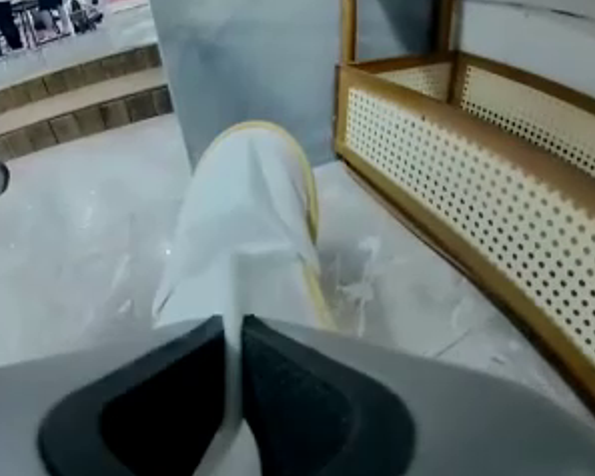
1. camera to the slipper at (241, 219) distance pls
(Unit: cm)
16.0 centimeters.
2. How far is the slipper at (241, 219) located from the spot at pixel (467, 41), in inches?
24.0 inches.
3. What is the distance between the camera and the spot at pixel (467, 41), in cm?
48.3 centimeters.
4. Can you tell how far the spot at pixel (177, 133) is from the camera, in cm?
72.7 centimeters.
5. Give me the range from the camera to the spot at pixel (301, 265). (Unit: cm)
15.2 centimeters.
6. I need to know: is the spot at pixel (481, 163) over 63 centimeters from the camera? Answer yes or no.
No.
